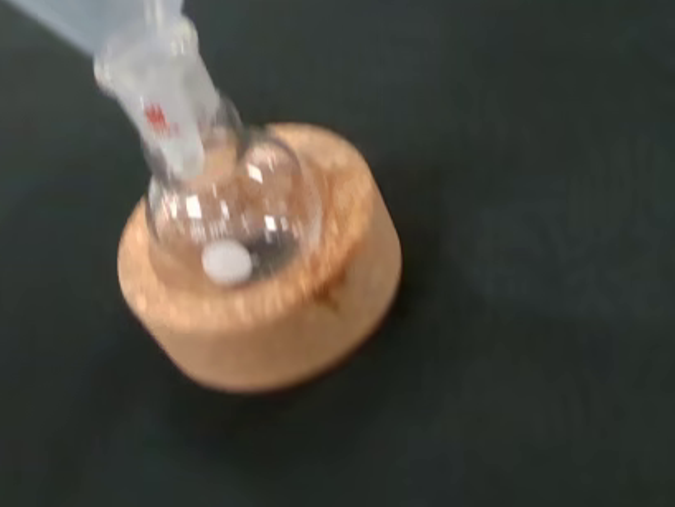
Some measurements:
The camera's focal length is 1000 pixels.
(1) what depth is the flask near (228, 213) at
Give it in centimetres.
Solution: The camera is 26.8 cm from the flask near (228, 213).
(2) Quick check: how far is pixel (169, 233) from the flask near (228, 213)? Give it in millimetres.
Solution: ~19 mm
